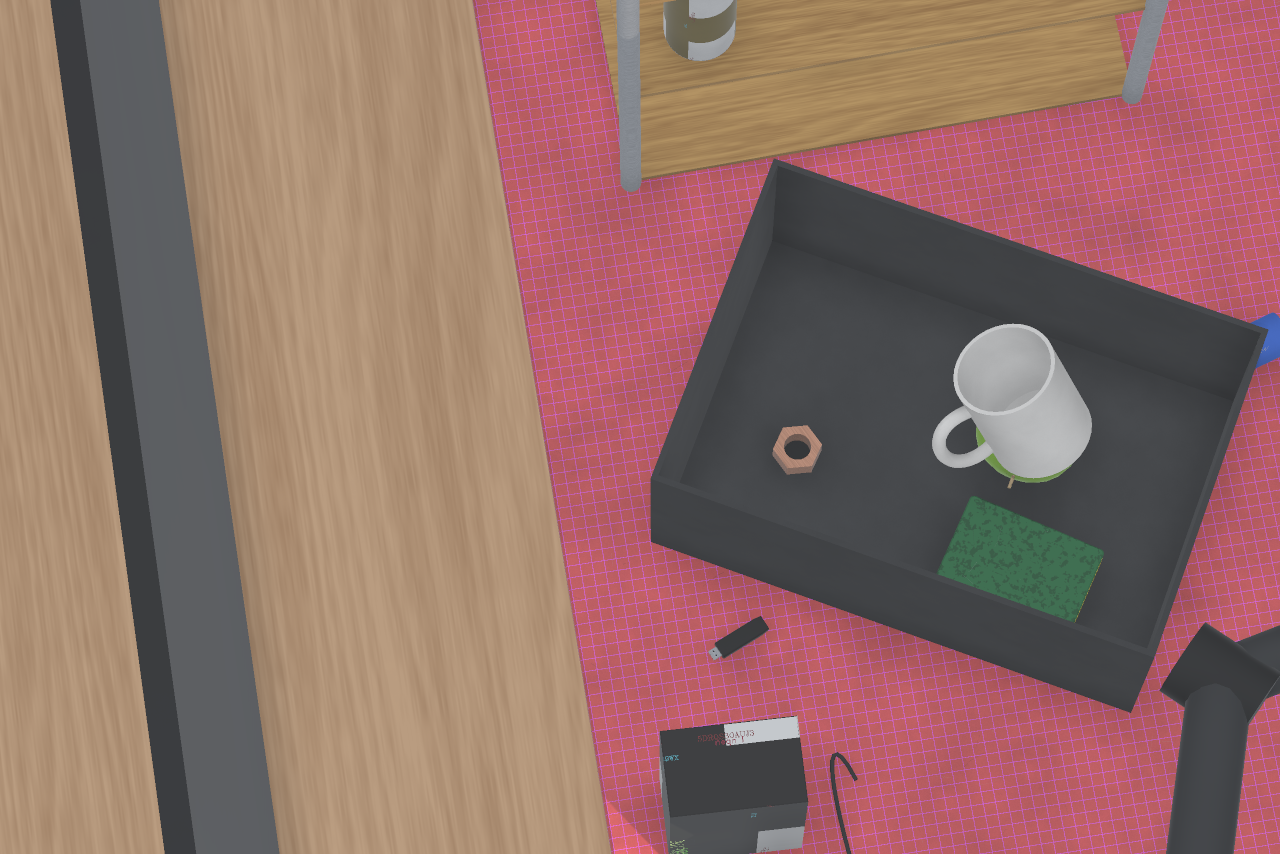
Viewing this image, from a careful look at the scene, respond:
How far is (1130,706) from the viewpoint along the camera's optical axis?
341.3cm

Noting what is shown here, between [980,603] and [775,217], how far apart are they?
366 millimetres

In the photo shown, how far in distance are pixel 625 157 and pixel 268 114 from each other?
847 millimetres

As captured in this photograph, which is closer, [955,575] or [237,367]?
[955,575]

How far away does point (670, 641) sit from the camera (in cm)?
344.7

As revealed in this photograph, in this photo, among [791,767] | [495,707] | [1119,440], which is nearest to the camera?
[791,767]

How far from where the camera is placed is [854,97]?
11.701 ft

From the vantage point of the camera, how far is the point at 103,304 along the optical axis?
10.088 feet

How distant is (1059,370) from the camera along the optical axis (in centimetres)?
331.7

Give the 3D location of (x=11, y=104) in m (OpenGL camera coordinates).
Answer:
(-0.579, 0.297, -4.258)

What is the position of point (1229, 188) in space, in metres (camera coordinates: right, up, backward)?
(0.453, 0.183, -3.549)

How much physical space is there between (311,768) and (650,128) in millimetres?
798

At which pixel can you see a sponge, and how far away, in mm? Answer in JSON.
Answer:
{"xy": [1020, 560], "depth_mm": 3433}

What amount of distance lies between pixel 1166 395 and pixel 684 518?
0.397 m

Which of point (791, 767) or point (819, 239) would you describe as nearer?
point (791, 767)

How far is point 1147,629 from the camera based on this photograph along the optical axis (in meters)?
3.445

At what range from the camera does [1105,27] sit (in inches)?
141.04

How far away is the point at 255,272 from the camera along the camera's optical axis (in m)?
4.210

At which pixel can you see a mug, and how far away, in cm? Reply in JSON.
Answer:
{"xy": [1016, 404], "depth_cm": 341.0}
